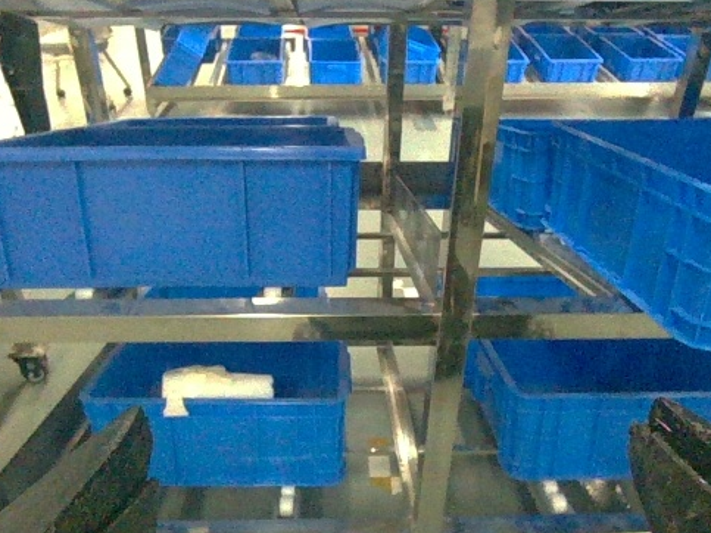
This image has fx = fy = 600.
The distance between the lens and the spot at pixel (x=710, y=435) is 9 centimeters.
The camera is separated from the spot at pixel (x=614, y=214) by 74 centimeters.
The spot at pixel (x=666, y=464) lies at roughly 9 centimeters from the camera.
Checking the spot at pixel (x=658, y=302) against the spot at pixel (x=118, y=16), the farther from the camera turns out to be the spot at pixel (x=118, y=16).
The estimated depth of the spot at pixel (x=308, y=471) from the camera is 96 centimeters.
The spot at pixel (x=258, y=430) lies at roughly 92 centimeters from the camera.
